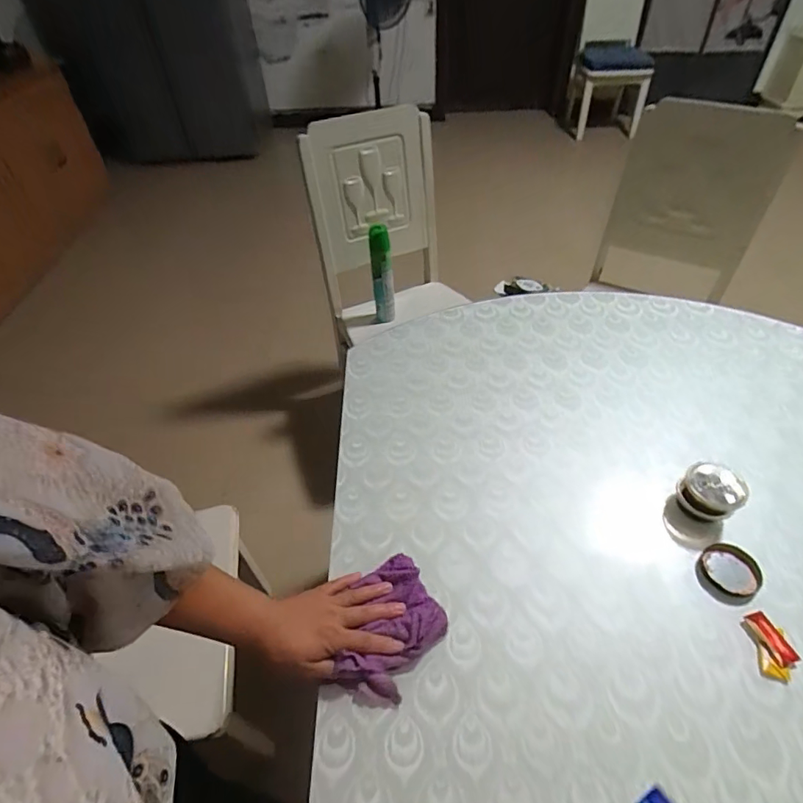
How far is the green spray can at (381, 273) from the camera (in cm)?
141.7
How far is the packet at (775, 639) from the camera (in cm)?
53.4
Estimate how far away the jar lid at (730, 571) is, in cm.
58.6
